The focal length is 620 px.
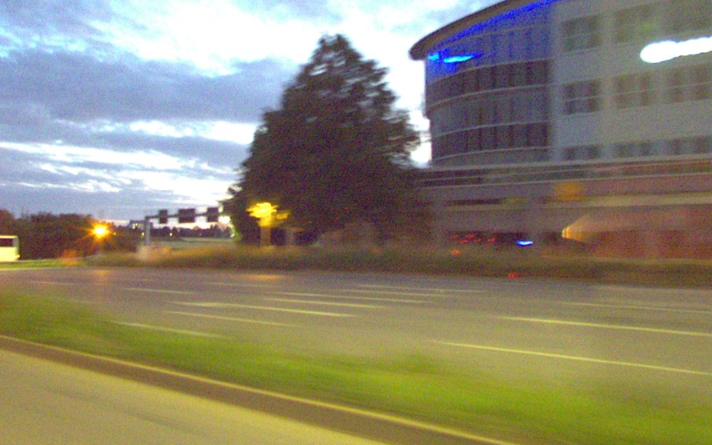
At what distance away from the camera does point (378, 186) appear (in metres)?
32.4

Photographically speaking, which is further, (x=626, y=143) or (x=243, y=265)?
(x=626, y=143)

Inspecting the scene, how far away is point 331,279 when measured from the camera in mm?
21950

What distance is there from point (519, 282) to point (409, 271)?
4707 mm

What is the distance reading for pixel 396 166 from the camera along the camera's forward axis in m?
34.4

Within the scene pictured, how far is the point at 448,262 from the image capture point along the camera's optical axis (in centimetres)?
2346

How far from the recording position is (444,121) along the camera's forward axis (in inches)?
1778

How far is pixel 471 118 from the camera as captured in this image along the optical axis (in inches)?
1807

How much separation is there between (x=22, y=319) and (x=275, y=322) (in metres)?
4.24

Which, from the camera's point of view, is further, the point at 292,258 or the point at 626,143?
the point at 626,143

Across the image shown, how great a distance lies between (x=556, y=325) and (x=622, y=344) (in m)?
1.80

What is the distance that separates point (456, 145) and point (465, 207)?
24.2 ft

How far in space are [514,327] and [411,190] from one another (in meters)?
27.5

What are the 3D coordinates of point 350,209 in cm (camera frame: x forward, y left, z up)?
(3164, 34, 63)

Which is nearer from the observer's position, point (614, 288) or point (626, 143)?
point (614, 288)

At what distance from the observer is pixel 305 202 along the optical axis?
1255 inches

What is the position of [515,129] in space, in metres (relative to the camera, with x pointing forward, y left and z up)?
(40.82, -9.74, 5.61)

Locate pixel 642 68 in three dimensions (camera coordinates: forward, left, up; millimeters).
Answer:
(4380, -1819, 969)

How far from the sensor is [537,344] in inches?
354

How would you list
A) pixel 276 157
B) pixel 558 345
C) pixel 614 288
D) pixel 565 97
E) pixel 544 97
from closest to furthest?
1. pixel 558 345
2. pixel 614 288
3. pixel 276 157
4. pixel 565 97
5. pixel 544 97

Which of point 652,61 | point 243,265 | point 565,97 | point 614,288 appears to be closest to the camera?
point 652,61

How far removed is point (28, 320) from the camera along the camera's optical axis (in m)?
7.99

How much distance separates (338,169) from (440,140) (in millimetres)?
14750
